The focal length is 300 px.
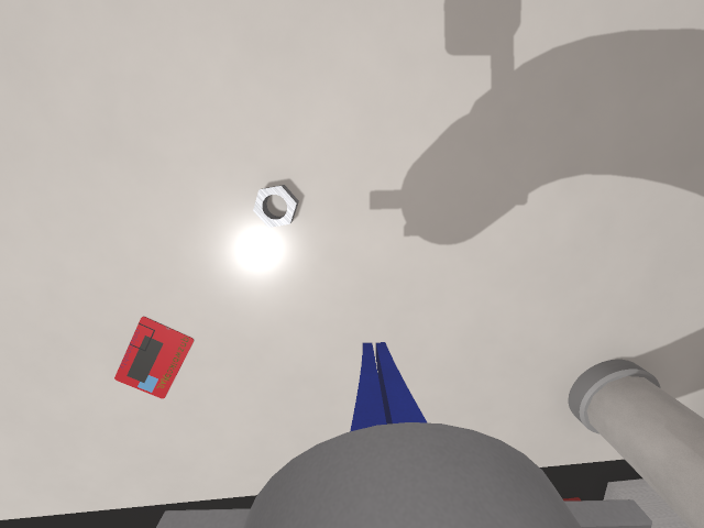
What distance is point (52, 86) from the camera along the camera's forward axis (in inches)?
9.03

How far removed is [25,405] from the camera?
1.042 feet

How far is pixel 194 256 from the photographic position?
27.5 centimetres

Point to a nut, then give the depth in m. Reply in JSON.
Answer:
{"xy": [265, 211], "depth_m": 0.254}

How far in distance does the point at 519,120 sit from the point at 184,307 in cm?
34.9

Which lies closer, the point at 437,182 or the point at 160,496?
the point at 437,182

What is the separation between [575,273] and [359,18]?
11.86 inches

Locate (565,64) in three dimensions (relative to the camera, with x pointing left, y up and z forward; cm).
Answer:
(-17.2, 16.1, 23.9)

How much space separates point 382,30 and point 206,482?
50.7 cm

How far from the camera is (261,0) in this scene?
0.716 ft

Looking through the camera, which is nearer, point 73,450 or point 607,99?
point 607,99

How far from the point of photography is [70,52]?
0.223m

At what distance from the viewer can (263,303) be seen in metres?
0.293

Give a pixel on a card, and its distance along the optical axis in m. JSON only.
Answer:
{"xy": [153, 358], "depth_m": 0.305}

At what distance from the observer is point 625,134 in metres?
0.258

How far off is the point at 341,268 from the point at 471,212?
0.430 ft

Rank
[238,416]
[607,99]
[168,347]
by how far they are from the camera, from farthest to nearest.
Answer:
[238,416] → [168,347] → [607,99]

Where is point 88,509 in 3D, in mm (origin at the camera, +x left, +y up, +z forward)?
(327, -305, 369)

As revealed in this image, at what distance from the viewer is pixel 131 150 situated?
0.245 metres
